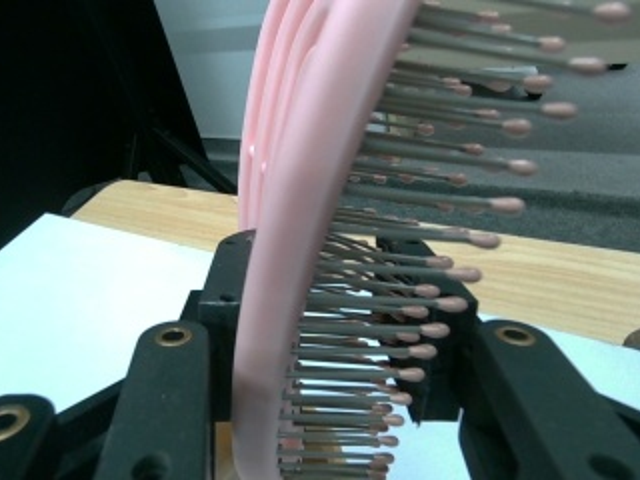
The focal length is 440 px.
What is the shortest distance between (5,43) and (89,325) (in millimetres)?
1093

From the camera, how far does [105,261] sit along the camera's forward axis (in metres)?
0.377

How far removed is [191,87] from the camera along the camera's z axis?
1503 mm

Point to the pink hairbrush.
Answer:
(299,199)

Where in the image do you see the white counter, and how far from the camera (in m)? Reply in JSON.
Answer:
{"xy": [9, 311], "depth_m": 0.348}

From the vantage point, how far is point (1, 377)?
29.6cm

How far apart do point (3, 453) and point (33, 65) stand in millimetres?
1372

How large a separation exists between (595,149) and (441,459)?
58.64 inches

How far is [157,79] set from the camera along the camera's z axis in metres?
1.287

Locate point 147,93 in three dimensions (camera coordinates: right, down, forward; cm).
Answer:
(-54.2, -46.2, 131.6)

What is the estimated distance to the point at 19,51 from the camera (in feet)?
3.472

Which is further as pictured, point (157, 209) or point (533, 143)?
point (533, 143)

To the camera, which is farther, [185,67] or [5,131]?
[185,67]

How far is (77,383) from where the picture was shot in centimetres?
28.3

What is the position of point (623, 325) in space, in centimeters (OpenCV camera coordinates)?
(18.3, 5.2, 28.0)

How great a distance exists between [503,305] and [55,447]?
0.293 metres

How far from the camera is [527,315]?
29.5 cm

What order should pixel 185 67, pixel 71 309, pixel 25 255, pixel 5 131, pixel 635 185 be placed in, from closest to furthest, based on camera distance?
pixel 71 309
pixel 25 255
pixel 5 131
pixel 635 185
pixel 185 67

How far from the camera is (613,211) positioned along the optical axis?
4.009ft
